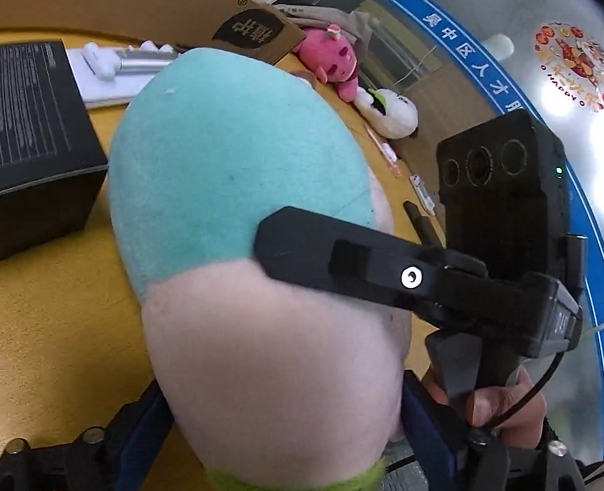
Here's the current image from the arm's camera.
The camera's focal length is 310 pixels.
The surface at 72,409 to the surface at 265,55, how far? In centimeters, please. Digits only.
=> 38.9
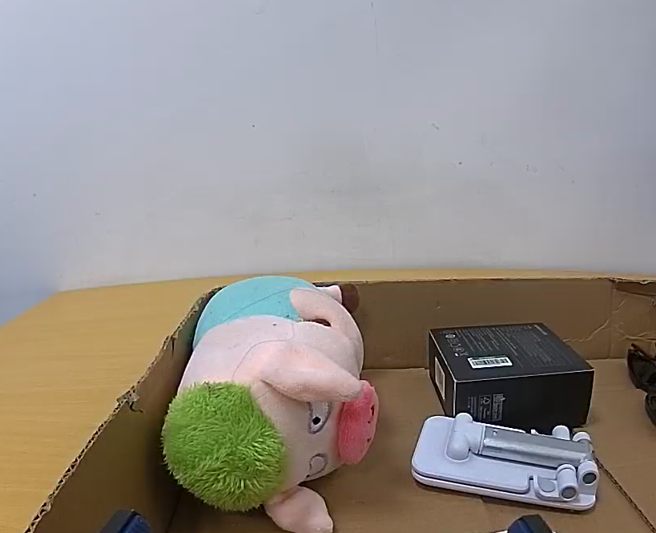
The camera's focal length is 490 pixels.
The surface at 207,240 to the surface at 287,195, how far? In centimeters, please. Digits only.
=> 15.9
